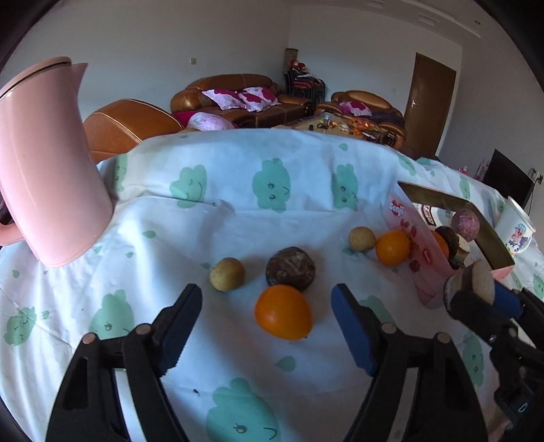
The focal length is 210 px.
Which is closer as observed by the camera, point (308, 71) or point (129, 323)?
point (129, 323)

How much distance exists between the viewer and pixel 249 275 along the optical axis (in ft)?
0.552

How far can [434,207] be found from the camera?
0.245 meters

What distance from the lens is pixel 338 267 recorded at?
17.8cm

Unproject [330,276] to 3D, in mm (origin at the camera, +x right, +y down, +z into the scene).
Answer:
(56, 38, 171)

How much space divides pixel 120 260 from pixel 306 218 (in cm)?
19.5

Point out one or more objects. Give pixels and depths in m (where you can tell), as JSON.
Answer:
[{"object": "orange", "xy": [284, 313], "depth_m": 0.118}, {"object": "dark brown fruit", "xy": [291, 269], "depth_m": 0.150}, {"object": "small tan fruit", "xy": [227, 274], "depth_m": 0.145}, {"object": "white printed cup", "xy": [517, 230]}, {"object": "pink kettle", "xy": [44, 170]}]

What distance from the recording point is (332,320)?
5.56 inches

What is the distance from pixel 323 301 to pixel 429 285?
107mm

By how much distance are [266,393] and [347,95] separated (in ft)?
13.829

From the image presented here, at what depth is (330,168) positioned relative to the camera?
239 millimetres

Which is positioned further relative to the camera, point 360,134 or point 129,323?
point 360,134

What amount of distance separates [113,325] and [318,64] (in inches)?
186.04

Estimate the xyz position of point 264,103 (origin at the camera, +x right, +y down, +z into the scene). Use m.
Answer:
(-0.015, -1.696, 2.356)

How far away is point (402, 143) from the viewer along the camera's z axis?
253.5cm

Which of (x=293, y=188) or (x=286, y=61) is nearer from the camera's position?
(x=293, y=188)

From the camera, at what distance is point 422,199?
23.6cm

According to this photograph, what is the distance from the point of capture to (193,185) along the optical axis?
0.743 ft
